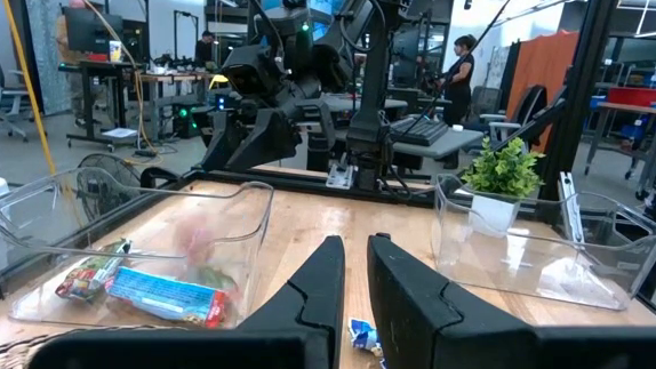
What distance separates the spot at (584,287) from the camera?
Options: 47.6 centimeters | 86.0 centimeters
47.6 centimeters
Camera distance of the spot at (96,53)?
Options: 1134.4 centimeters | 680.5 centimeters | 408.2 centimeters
408.2 centimeters
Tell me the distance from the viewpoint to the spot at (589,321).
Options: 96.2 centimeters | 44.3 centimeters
44.3 centimeters
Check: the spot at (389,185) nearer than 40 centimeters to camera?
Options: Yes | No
No
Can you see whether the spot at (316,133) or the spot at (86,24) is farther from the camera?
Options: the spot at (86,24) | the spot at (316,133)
the spot at (86,24)
